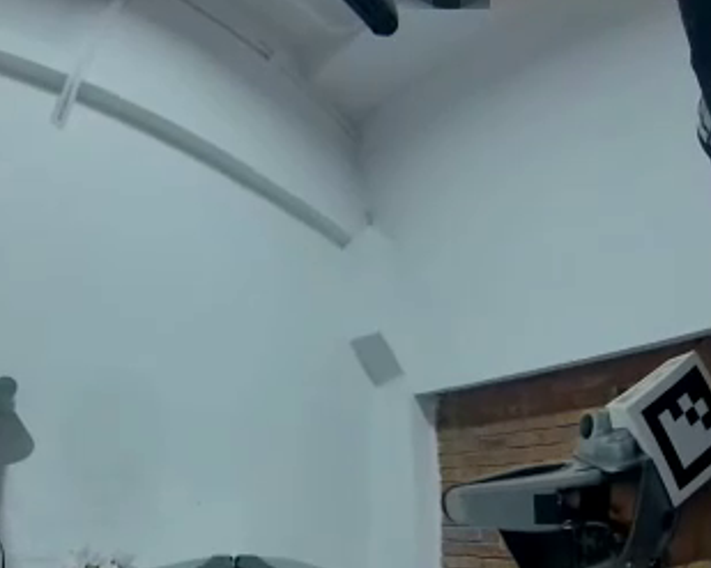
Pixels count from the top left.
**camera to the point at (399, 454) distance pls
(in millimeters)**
The camera is 1324 mm from the point at (399, 454).

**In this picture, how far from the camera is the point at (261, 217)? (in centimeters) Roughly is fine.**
133 cm or so.

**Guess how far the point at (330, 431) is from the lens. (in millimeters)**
It's 1168 mm away.

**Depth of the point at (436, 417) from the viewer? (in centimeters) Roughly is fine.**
151 cm, roughly.

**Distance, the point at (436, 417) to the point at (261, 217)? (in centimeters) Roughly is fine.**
About 112 cm apart.

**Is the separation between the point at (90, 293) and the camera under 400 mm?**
No

